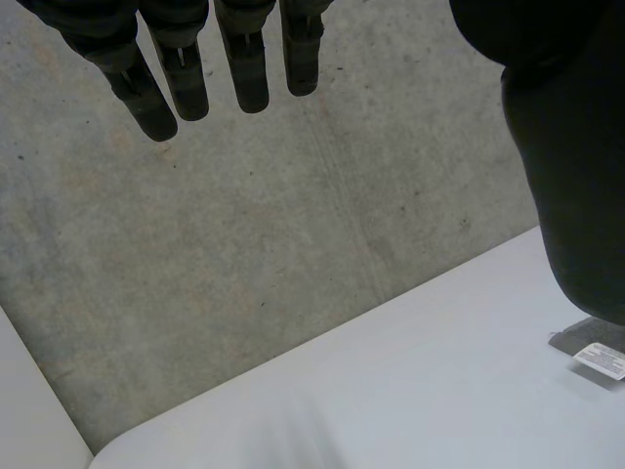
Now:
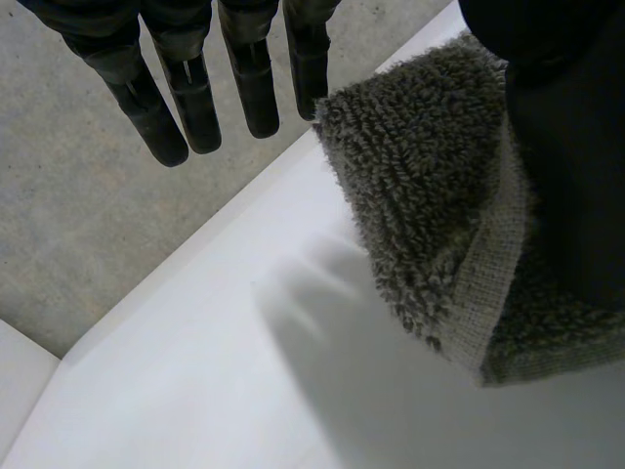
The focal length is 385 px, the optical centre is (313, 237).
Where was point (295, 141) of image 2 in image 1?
[361, 314]
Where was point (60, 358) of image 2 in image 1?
[93, 451]
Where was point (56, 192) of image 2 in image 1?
[149, 307]
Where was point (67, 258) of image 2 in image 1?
[135, 363]
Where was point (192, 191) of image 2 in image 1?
[260, 334]
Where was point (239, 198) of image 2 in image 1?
[300, 360]
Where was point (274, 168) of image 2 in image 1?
[339, 343]
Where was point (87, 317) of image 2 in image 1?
[129, 418]
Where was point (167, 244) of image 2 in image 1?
[221, 374]
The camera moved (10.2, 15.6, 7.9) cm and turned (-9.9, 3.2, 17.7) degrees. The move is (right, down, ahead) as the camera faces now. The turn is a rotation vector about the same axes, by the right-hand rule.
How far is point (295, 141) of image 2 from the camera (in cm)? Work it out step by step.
Match in image 1: (361, 314)
Lens distortion: small
Corrected for the turn = (361, 314) rotated by (9.9, -3.2, -17.7) degrees = (350, 233)
Parallax in y = 233 - 141 = 92 px
Pixels from centre = 233 - 237 = -4 px
Depth = (focal length * move down - pixels from centre * move ahead) / parallax = (385 * 15.6 - (-4) * 7.9) / 92 = (6006 - (-31.6)) / 92 = 6037.6 / 92 = 65.6 cm
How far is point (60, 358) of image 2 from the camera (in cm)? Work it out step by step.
Match in image 1: (93, 451)
Lens distortion: small
Corrected for the turn = (93, 451) rotated by (9.9, -3.2, -17.7) degrees = (147, 431)
Parallax in x = 147 - 60 = 87 px
Pixels from centre = 147 - 313 = -166 px
Depth = (focal length * move right - pixels from centre * move ahead) / parallax = (385 * 10.2 - (-166) * 7.9) / 87 = (3927 - (-1311.4)) / 87 = 5238.4 / 87 = 60.2 cm
